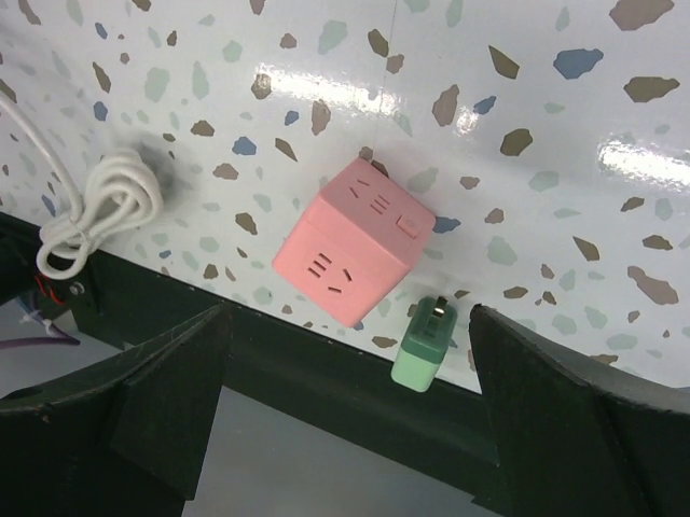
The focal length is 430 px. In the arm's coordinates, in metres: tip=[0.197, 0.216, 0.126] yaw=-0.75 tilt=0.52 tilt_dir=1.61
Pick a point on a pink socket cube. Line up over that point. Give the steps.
Pink socket cube: at (360, 236)
Where the gripper would land: (417, 218)
Error right in the picture ~ -0.018 m
Error up in the picture ~ 0.001 m
Picture right, in the arm's axes = (cos(yaw), sin(yaw)) = (cos(-0.75), sin(-0.75)) = (0.732, -0.682)
Picture up, in the arm's axes = (-sin(yaw), cos(yaw)) = (0.682, 0.732)
Move = error right * picture right + error up * picture up = -0.018 * (0.732, -0.682) + 0.001 * (0.682, 0.732) = (-0.012, 0.013) m
Target = tip + move = (0.197, 0.216) + (-0.012, 0.013) = (0.185, 0.229) m
Length of the move = sqrt((-0.012)**2 + 0.013**2) = 0.018 m
Lined up before the move (within 0.02 m)? 0.018 < 0.02, so yes
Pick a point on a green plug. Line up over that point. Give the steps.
Green plug: at (425, 344)
Where the gripper would land: (417, 218)
Error right in the picture ~ 0.013 m
Error up in the picture ~ -0.074 m
Picture right, in the arm's axes = (cos(yaw), sin(yaw)) = (cos(-0.75), sin(-0.75)) = (0.732, -0.682)
Picture up, in the arm's axes = (-sin(yaw), cos(yaw)) = (0.682, 0.732)
Move = error right * picture right + error up * picture up = 0.013 * (0.732, -0.682) + (-0.074) * (0.682, 0.732) = (-0.041, -0.063) m
Target = tip + move = (0.197, 0.216) + (-0.041, -0.063) = (0.156, 0.153) m
Length of the move = sqrt((-0.041)**2 + (-0.063)**2) = 0.075 m
Lined up before the move (within 0.02 m)? 0.075 >= 0.02, so no
